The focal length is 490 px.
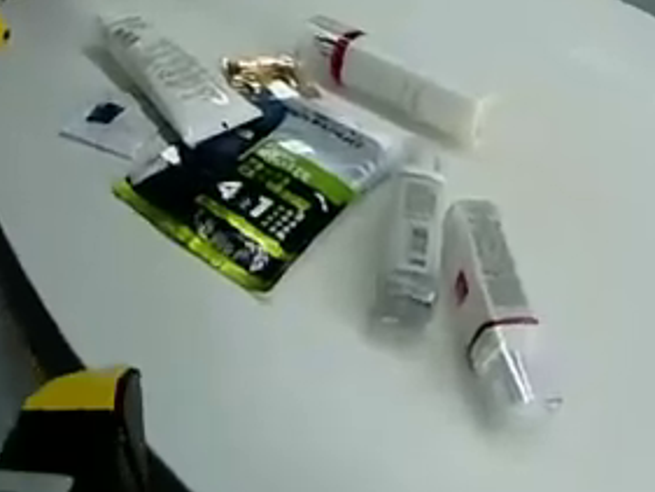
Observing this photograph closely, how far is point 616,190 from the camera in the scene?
32.9 centimetres

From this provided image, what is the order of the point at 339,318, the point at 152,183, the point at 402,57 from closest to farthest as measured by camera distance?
the point at 339,318
the point at 152,183
the point at 402,57

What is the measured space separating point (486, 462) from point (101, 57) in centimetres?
39.3

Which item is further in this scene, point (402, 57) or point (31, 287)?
point (402, 57)

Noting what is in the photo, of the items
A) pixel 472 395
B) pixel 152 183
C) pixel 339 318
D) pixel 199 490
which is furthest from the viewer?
pixel 152 183

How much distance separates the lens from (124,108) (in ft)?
1.017

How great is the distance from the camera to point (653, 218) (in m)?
0.310

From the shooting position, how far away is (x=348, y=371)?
20.9cm

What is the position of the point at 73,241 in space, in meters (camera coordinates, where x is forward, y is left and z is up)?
(0.234, 0.134, -0.003)

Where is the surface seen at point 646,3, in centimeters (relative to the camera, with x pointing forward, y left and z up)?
(94.1, -80.2, 60.1)

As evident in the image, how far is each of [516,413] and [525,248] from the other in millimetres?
112

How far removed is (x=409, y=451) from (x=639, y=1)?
4.209 ft

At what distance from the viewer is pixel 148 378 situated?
19.3 cm

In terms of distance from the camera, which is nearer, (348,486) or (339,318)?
(348,486)

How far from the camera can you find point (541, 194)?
313mm

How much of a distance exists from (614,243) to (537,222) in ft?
0.188

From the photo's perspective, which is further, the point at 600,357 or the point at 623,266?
the point at 623,266

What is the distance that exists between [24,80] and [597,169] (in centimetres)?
46.7

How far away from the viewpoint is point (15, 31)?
0.376 m

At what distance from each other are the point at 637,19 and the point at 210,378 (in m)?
0.983

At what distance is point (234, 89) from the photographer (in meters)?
0.350

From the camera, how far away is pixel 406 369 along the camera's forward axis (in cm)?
21.2

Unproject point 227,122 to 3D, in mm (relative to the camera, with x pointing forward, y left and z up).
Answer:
(305, 66, 77)
